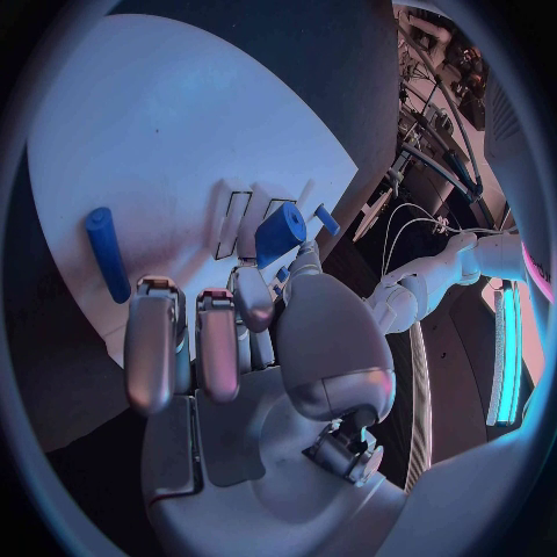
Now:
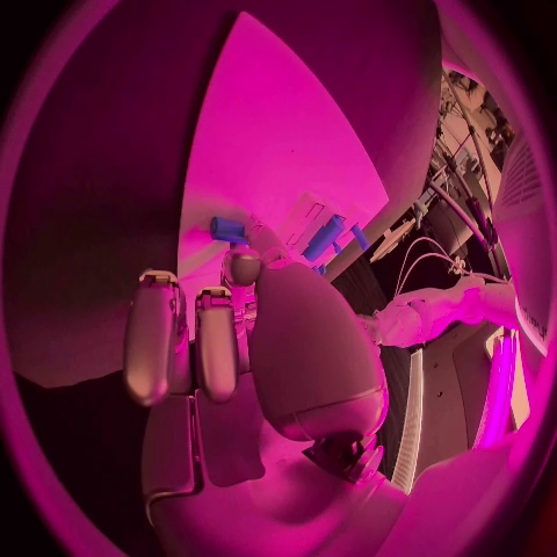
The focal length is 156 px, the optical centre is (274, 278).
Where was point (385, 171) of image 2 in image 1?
[344, 131]
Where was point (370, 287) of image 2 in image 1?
[357, 267]
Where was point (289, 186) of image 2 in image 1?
[181, 186]
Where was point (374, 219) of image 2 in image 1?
[345, 197]
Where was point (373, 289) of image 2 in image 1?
[360, 268]
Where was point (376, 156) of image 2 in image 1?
[323, 108]
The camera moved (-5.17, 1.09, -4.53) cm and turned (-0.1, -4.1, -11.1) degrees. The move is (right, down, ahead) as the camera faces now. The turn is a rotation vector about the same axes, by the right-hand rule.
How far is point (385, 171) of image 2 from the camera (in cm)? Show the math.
Match in image 1: (344, 131)
Lens distortion: too large to triangulate
Depth by eye ≈ 18.0 cm
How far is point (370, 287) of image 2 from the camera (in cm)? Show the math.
Match in image 1: (357, 267)
Lens distortion: too large to triangulate
Depth by eye ≈ 212.8 cm
